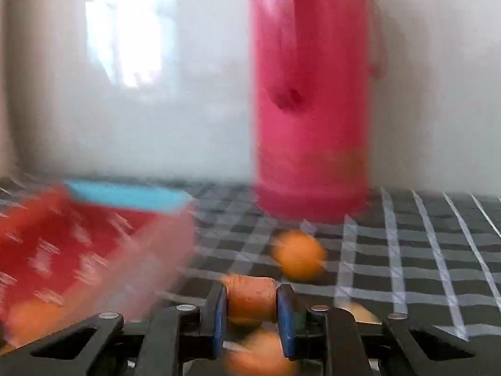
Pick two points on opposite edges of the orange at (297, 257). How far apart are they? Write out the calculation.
Actual size ≈ 3.7 cm
Edges: (282, 270), (317, 241)
Apparent size = √((317 − 282)² + (270 − 241)²) = 45 px
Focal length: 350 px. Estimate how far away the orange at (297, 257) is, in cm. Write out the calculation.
Distance = focal length × actual size ÷ apparent size = 350 × 3.7 ÷ 45 = 28.8 cm
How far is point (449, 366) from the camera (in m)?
0.060
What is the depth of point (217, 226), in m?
0.395
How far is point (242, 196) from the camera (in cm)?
48.5
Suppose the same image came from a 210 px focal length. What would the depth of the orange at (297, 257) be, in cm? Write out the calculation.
Distance = focal length × actual size ÷ apparent size = 210 × 3.7 ÷ 45 = 17.3 cm
